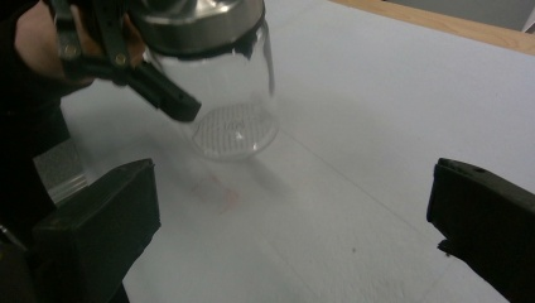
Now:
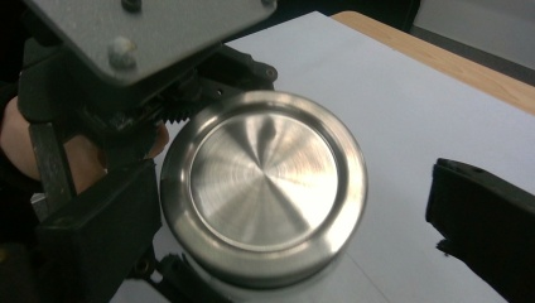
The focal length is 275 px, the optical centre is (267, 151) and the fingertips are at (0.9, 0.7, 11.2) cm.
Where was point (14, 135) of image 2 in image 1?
[28, 35]
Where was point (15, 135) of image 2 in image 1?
[29, 34]
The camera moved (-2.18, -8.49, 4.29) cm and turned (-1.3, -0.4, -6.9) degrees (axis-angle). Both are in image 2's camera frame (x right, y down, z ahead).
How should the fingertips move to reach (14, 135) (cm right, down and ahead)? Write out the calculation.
Match in image 1: (28, 35)
Lens distortion: small
Corrected for the turn = (28, 35) rotated by (1.3, 0.4, 6.9) degrees = (45, 0)
Shift in y = 0 - 135 = -135 px
Pixels from centre = 0 - 151 = -151 px
Depth = (focal length × move down - pixels from centre × move ahead) / shift = (275 × (-8.49) - (-151) × 4.29) / (-135) = (-2334.75 - (-647.79)) / (-135) = -1686.96 / (-135) = 12.5 cm
Right of the camera = (x - centre x) × depth / focal length = (14 - 267) × 12.5 / 275 = -11.5 cm
Down from the camera = (y - centre y) × depth / focal length = (135 - 151) × 12.5 / 275 = -0.7 cm
From the fingertips = (right, down, depth) - fingertips = (-11.5, -0.7, 12.5) - (0.9, 0.7, 11.2) = (-12.4, -1.4, 1.3) cm
Between the fingers? no
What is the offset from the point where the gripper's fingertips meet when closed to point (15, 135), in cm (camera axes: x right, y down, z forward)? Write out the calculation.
Match in image 1: (29, 34)
Lens distortion: small
Corrected for the turn = (29, 34) rotated by (1.3, 0.4, 6.9) degrees = (46, -1)
Shift in y = -1 - 135 = -136 px
Pixels from centre = -1 - 151 = -152 px
Depth = (focal length × move down - pixels from centre × move ahead) / shift = (275 × (-8.49) - (-152) × 4.29) / (-136) = (-2334.75 - (-652.08)) / (-136) = -1682.67 / (-136) = 12.4 cm
Right of the camera = (x - centre x) × depth / focal length = (15 - 267) × 12.4 / 275 = -11.4 cm
Down from the camera = (y - centre y) × depth / focal length = (135 - 151) × 12.4 / 275 = -0.7 cm
From the fingertips = (right, down, depth) - fingertips = (-11.4, -0.7, 12.4) - (0.9, 0.7, 11.2) = (-12.3, -1.4, 1.2) cm
Between the fingers? no
